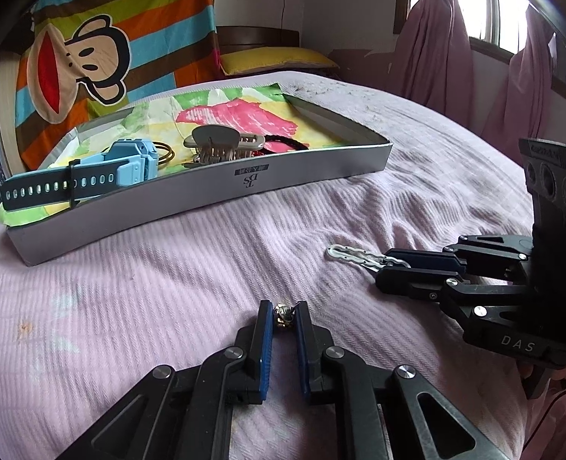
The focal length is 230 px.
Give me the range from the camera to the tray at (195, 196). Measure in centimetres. 13.9 cm.
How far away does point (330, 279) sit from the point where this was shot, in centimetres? 13.2 cm.
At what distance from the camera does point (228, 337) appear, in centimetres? 9.4 cm.
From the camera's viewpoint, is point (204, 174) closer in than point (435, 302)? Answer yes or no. No.
